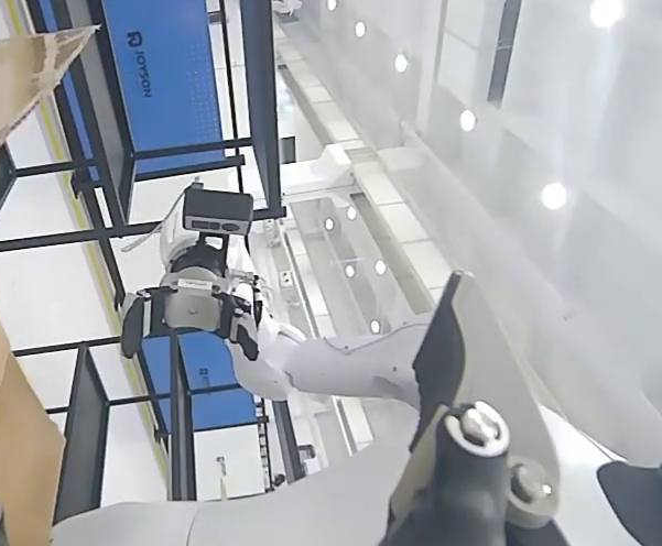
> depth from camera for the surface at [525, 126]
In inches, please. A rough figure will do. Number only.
228
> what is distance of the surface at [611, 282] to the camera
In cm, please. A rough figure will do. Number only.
537
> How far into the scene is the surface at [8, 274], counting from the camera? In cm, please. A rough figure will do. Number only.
212
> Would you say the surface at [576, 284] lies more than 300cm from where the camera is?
Yes
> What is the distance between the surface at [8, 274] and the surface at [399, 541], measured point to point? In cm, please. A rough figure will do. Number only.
251
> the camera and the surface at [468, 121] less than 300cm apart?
No
